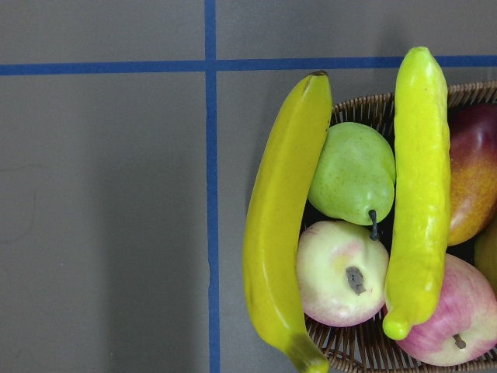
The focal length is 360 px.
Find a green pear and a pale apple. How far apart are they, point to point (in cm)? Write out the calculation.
Green pear: pixel (354, 171), depth ≈ 25.2 cm
Pale apple: pixel (342, 271), depth ≈ 25.7 cm
Difference in the image plane ≈ 7.2 cm
Depth difference = 25.7 - 25.2 = 0.5 cm
Straight-line distance = √(difference in the image plane² + depth difference²) = √(7.2² + 0.5²) = 7.2 cm
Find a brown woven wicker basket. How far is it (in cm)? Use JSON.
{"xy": [360, 354], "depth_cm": 30.5}
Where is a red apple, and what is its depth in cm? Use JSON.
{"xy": [446, 322], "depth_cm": 25.1}
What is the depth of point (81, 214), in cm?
34.1
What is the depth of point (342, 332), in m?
0.314
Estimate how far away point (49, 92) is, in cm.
33.6
